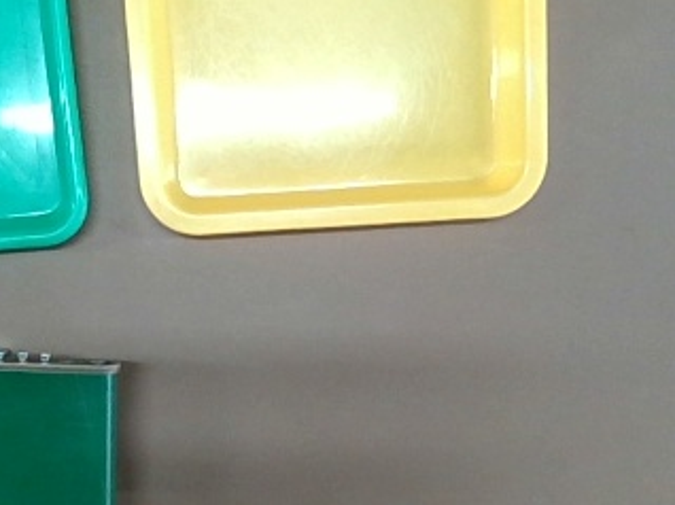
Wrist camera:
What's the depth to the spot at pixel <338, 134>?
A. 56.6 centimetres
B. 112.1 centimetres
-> A. 56.6 centimetres
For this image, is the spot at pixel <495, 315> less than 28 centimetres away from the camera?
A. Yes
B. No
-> B. No
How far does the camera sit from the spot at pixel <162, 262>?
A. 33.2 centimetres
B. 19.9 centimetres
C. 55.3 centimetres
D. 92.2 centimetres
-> C. 55.3 centimetres
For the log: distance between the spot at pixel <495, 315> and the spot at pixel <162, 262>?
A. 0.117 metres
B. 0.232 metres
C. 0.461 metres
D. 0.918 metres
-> B. 0.232 metres
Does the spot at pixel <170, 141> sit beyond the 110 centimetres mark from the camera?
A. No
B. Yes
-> A. No
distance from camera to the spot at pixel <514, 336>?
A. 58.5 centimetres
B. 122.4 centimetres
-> A. 58.5 centimetres
